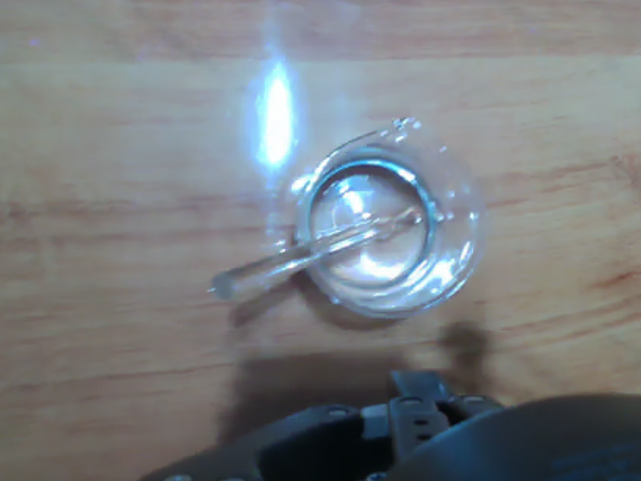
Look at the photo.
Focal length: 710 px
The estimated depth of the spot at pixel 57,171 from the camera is 40.9 cm.
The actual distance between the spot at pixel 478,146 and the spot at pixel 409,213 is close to 6.1 cm.
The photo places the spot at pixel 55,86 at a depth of 40.7 cm.
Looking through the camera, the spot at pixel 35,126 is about 40.7 cm away.
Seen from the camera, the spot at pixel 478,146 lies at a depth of 43.5 cm.
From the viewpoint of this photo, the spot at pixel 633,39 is 44.4 cm away.
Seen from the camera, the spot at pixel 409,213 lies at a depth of 42.4 cm.
